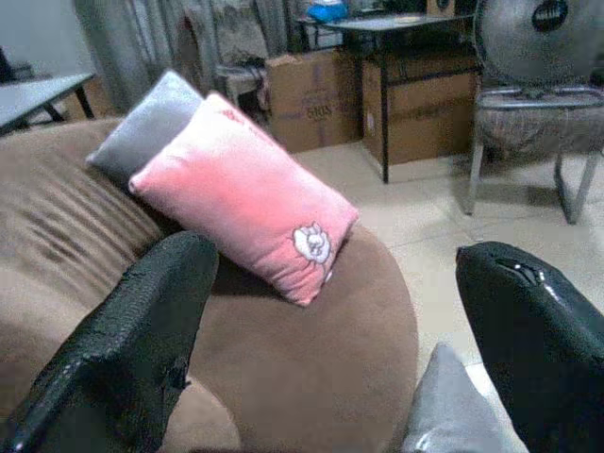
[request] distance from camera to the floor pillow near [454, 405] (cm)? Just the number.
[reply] 57.0
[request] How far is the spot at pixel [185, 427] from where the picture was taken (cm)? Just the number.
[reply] 38.5
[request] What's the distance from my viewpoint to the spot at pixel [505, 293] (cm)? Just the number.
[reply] 7.8
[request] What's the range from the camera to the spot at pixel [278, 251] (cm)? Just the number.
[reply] 67.8
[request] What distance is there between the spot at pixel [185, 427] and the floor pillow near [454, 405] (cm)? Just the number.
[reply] 39.4
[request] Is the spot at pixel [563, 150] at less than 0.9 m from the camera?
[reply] no
